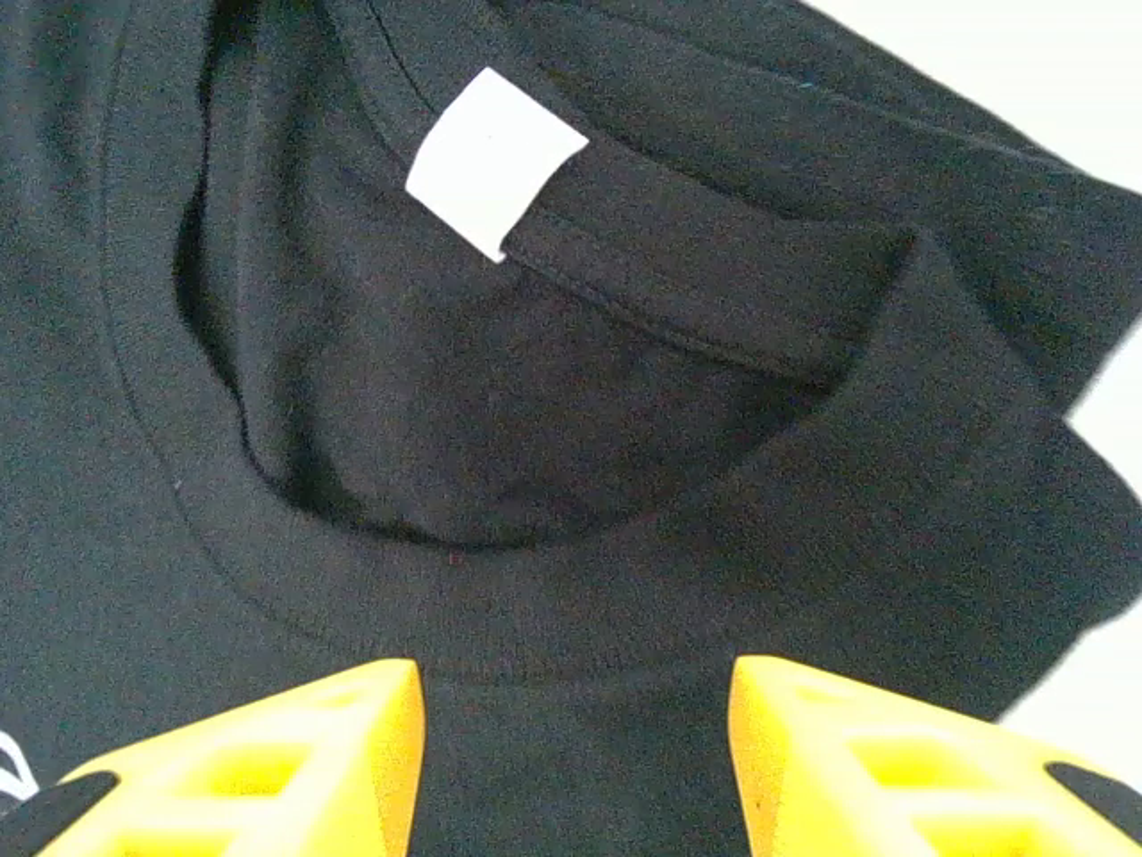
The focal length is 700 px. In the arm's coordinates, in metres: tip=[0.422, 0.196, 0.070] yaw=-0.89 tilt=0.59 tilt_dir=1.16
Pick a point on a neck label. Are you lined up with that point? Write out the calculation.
Neck label: at (495, 165)
Going straight down, the gripper lands at: (632, 635)
Gap right in the image ≈ -0.024 m
Gap up in the image ≈ 0.089 m
Image right, in the arm's axes = (cos(yaw), sin(yaw)) = (cos(-0.89), sin(-0.89)) = (0.629, -0.777)
Image up, in the arm's axes = (-sin(yaw), cos(yaw)) = (0.777, 0.629)
Move = gap right · image right + gap up · image up = -0.024 · (0.629, -0.777) + 0.089 · (0.777, 0.629) = (0.054, 0.075) m
Target = tip + move = (0.422, 0.196) + (0.054, 0.075) = (0.476, 0.271) m
Length of the move = √(0.054² + 0.075²) = 0.092 m
Lined up (within 0.02 m)? 0.092 ≥ 0.02, so no
